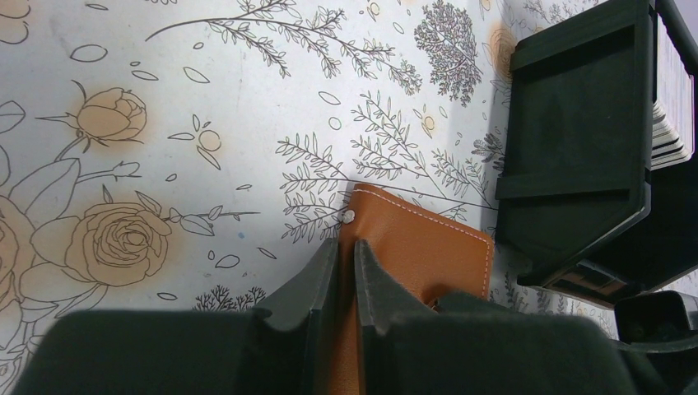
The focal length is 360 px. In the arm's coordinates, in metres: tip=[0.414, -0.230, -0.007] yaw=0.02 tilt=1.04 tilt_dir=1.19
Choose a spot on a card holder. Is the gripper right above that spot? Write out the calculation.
Card holder: at (432, 251)
Spot straight below the gripper: (337, 244)
Offset right in the picture ≈ 0.042 m
Offset up in the picture ≈ -0.004 m
Picture right, in the arm's axes = (cos(yaw), sin(yaw)) = (cos(0.02), sin(0.02)) = (1.000, 0.020)
Picture up, in the arm's axes = (-sin(yaw), cos(yaw)) = (-0.020, 1.000)
Move = offset right · picture right + offset up · picture up = 0.042 · (1.000, 0.020) + (-0.004) · (-0.020, 1.000) = (0.042, -0.003) m
Target = tip + move = (0.414, -0.230) + (0.042, -0.003) = (0.456, -0.233) m
Distance to move = √(0.042² + (-0.003)²) = 0.042 m
Lined up (within 0.02 m)? 0.042 ≥ 0.02, so no
